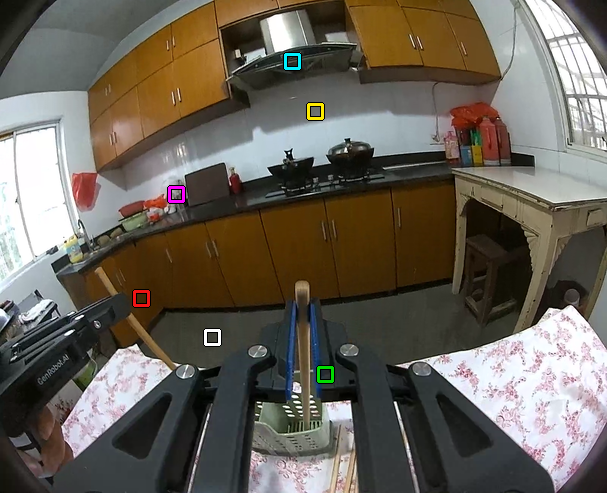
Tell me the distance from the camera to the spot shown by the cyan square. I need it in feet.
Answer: The spot shown by the cyan square sits about 3.6 feet away.
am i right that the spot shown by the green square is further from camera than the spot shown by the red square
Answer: No.
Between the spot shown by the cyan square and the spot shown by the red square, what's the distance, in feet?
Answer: About 6.7 feet.
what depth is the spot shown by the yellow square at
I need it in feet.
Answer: 5.2 feet, roughly.
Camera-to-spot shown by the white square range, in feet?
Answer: Maybe 4.7 feet.
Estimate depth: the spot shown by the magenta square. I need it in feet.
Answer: 6.2 feet or so.
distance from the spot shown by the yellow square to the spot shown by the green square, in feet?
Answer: About 6.1 feet.
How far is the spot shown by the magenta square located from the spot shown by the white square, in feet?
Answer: About 4.3 feet, straight-line.
